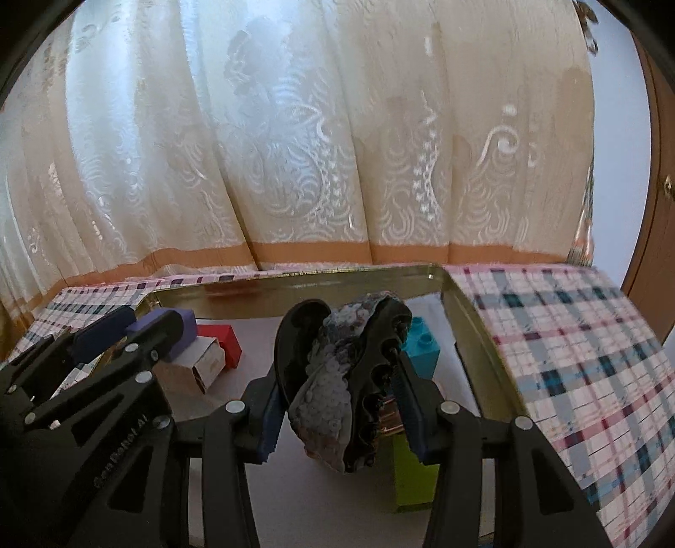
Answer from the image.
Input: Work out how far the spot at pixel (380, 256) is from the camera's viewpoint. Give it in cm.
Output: 30.8 cm
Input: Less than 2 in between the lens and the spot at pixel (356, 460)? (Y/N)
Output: N
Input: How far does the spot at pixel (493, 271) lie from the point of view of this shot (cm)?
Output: 27.6 cm
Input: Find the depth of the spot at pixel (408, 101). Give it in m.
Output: 0.192 m
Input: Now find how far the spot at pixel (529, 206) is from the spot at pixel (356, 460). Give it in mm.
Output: 313 mm
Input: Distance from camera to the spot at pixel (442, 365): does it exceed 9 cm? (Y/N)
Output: Y
